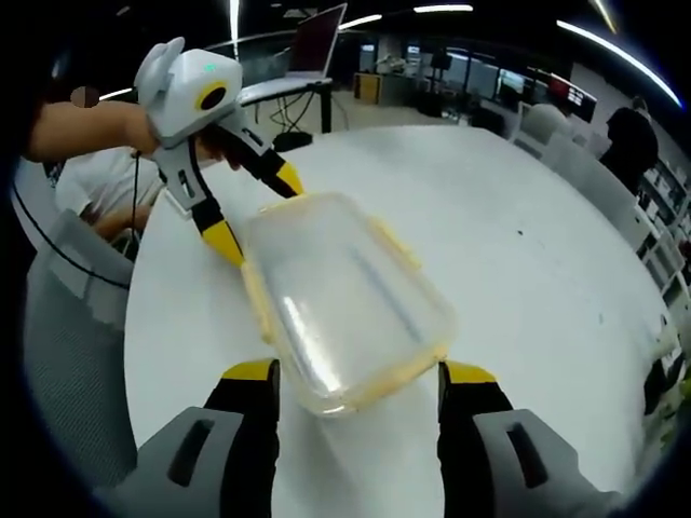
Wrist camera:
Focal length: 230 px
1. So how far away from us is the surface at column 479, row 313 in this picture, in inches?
8.1
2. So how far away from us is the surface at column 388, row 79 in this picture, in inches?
137.3
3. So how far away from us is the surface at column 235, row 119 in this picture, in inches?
6.1
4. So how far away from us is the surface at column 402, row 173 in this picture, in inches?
15.2
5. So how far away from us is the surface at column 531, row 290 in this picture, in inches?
8.8
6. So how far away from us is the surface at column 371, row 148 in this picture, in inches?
18.2
